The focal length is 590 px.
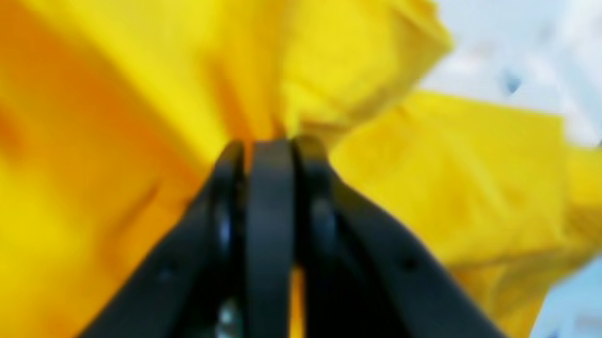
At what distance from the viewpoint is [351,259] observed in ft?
0.29

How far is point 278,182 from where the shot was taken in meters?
0.10

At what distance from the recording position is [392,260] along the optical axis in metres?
0.08

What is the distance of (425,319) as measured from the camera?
0.07m

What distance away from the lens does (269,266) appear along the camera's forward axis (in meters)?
0.09

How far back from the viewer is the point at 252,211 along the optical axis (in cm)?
9.2

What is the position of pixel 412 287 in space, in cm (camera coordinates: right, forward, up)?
(1.5, 7.7, -1.6)

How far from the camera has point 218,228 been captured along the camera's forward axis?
91 millimetres

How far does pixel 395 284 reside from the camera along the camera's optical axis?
7.7 cm

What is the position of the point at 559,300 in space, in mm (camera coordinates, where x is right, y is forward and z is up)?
(98, 223, -50)

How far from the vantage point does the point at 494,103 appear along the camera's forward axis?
20.9cm
